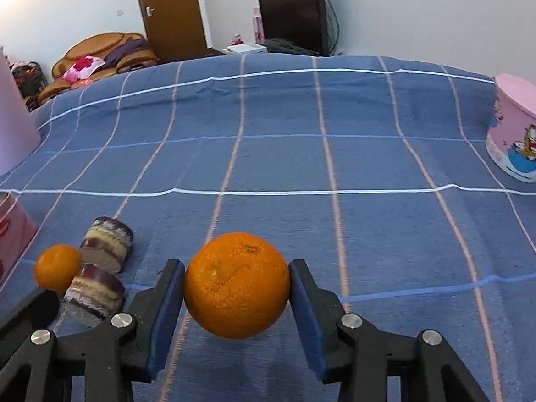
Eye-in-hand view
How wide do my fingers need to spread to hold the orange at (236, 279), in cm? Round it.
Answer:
Maybe 4 cm.
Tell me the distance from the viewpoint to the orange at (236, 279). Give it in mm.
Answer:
About 101 mm.
